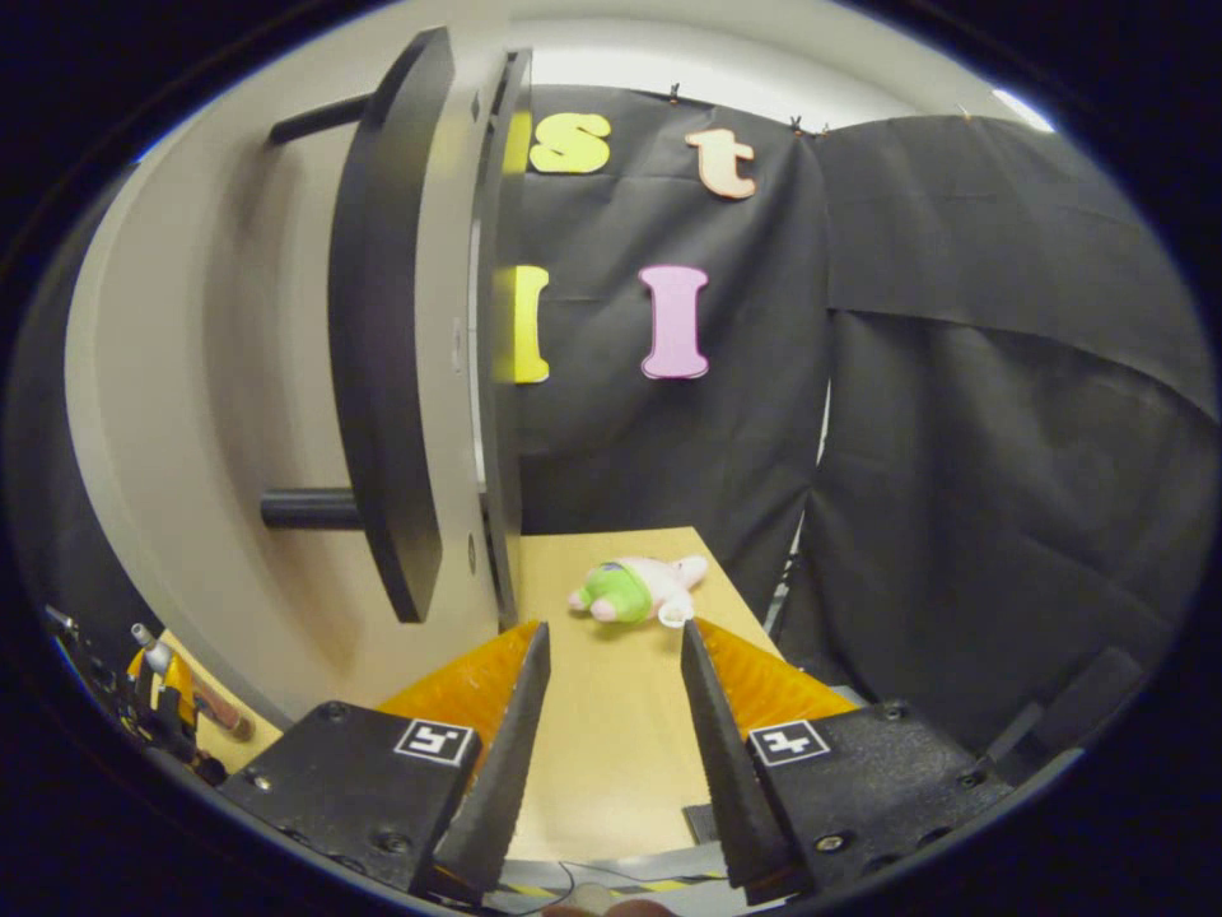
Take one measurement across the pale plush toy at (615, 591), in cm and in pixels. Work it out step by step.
Physical size ~ 17.8 cm
Edges: (575, 591), (689, 591)
Apparent size = 689 - 575 = 114 px
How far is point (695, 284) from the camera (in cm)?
81.7
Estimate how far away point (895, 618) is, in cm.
74.2
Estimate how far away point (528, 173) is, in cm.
68.1
